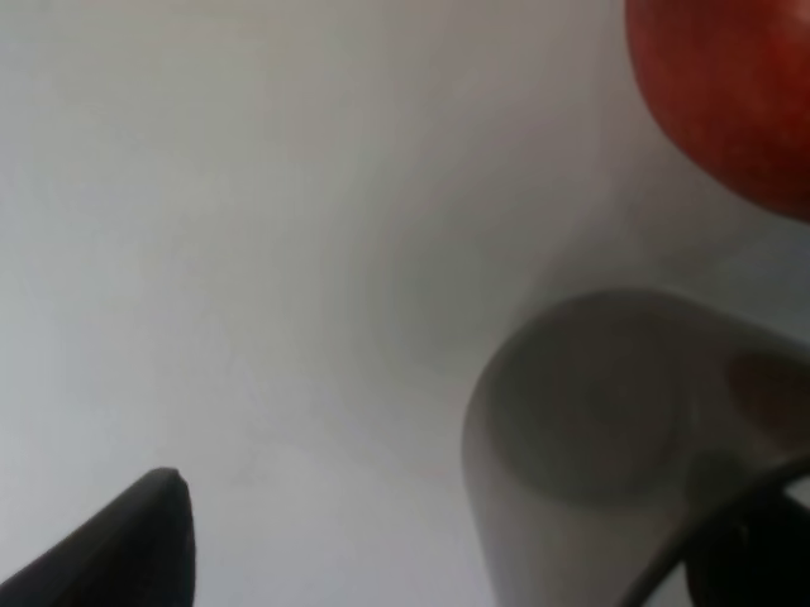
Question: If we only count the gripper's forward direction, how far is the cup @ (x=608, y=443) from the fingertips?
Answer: The cup @ (x=608, y=443): 0.046 m.

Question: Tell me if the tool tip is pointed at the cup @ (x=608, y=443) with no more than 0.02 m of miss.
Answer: No.

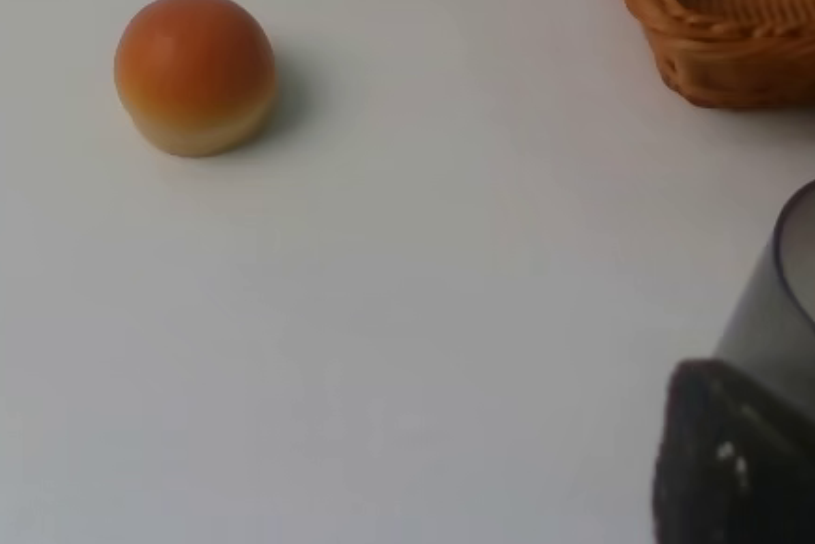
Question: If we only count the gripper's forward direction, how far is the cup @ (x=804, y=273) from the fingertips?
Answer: The cup @ (x=804, y=273): 0.189 m.

